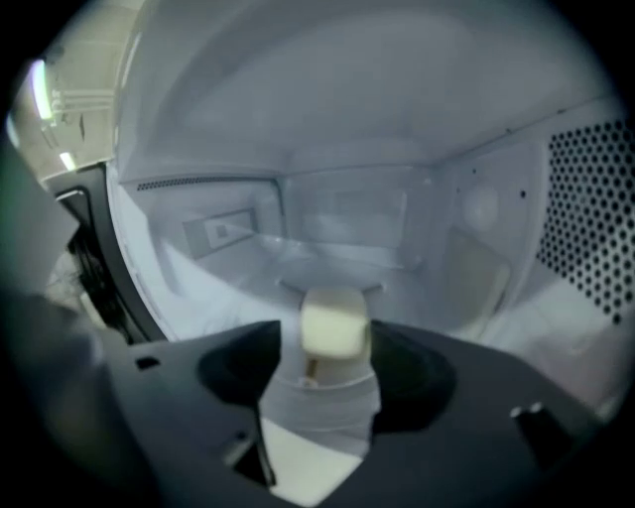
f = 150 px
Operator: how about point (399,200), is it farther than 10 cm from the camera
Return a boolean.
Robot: true
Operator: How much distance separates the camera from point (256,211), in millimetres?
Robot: roughly 268 mm
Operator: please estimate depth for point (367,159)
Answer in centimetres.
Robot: roughly 19.5 cm
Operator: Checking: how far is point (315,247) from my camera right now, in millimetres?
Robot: roughly 320 mm
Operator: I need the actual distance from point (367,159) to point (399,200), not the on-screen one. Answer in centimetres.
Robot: roughly 8.4 cm
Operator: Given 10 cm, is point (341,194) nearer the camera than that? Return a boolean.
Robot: false
